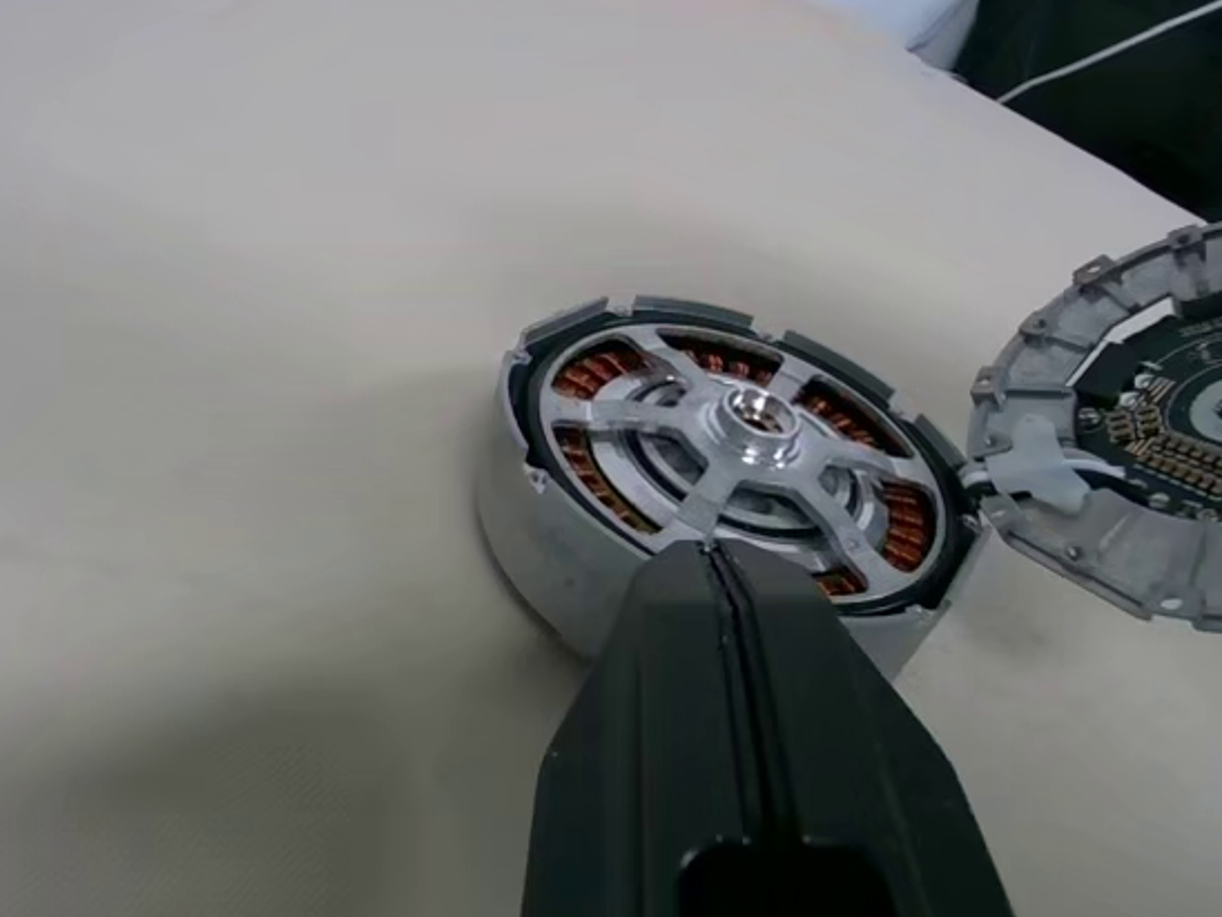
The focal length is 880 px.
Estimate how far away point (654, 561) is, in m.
0.09
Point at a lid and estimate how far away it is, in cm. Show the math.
Location: (1158, 438)
Edges: (1156, 244), (1156, 614)
Apparent size = 614 - 244 = 370 px
Physical size ≈ 6.6 cm
Depth = focal length · physical size / apparent size = 880 · 6.6 / 370 = 15.7 cm
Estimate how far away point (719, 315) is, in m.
0.18
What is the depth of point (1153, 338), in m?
0.15
